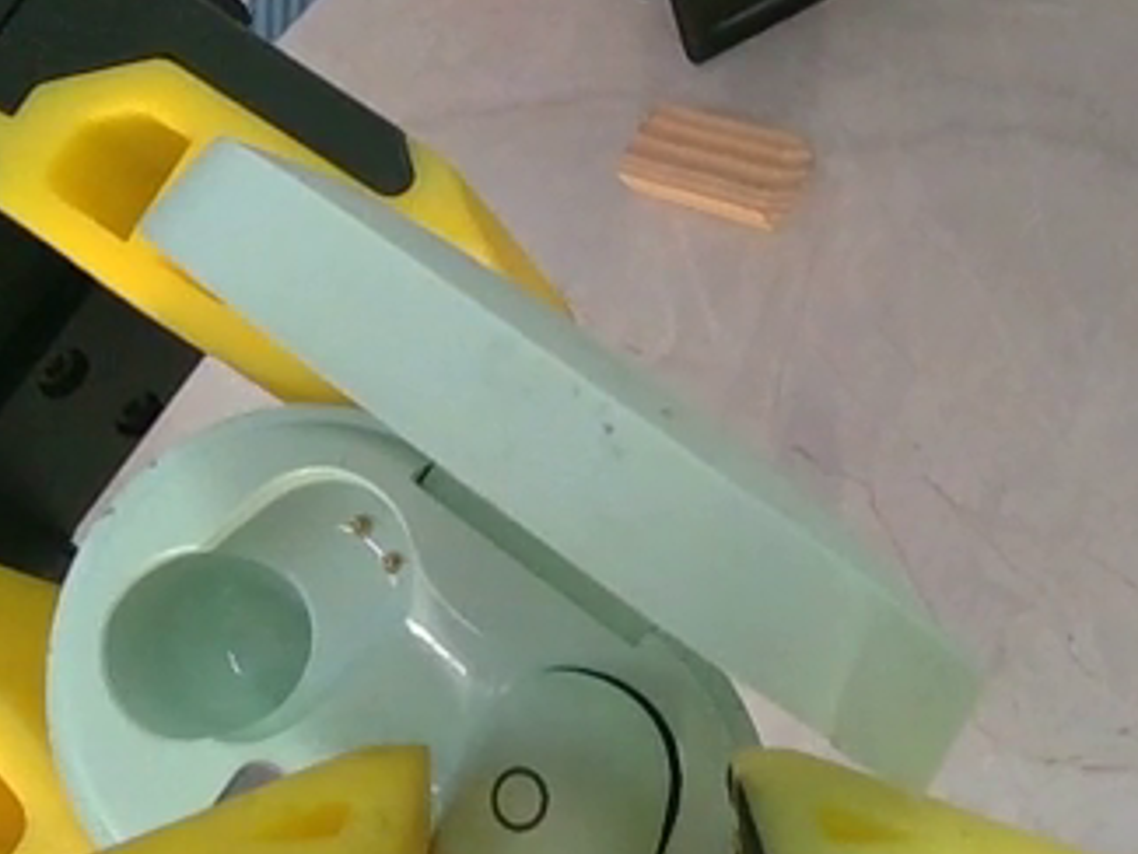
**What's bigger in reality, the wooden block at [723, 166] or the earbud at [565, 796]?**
The wooden block

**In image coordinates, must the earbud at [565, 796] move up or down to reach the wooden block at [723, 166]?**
Up

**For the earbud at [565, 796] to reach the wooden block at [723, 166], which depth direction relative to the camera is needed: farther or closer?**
Farther

